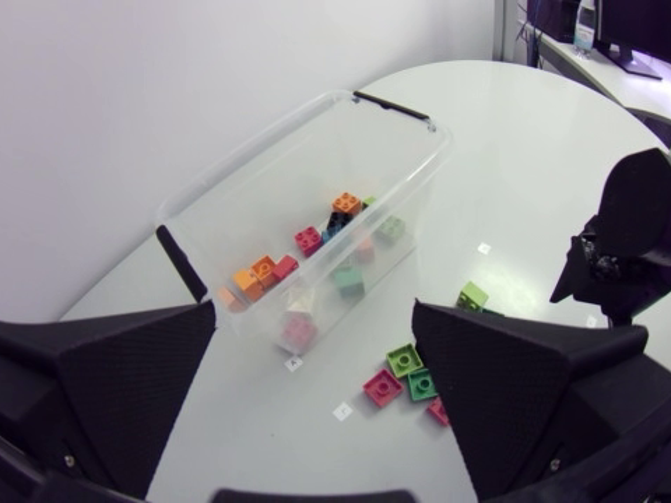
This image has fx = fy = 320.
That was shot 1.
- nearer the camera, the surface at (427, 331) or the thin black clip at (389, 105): The surface at (427, 331)
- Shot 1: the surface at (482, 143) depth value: 0.533 m
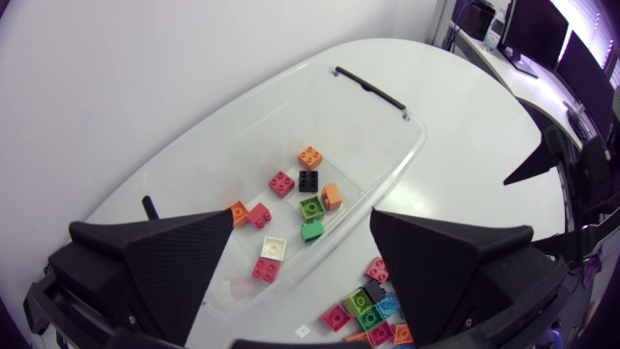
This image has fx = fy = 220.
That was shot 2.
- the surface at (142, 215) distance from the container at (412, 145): 0.470 m
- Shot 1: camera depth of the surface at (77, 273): 0.456 m
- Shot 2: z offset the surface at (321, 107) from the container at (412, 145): 0.127 m
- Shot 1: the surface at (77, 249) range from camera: 0.436 m
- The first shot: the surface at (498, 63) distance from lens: 0.726 m
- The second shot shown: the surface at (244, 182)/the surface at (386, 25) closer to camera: The surface at (244, 182)
